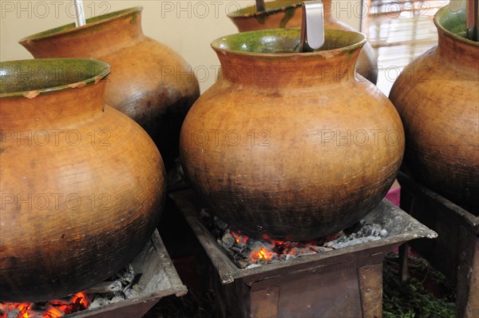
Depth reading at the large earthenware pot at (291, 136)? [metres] Roughly 1.62 m.
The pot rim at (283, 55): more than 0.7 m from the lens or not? yes
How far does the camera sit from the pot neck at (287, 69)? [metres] Approximately 1.64 m.
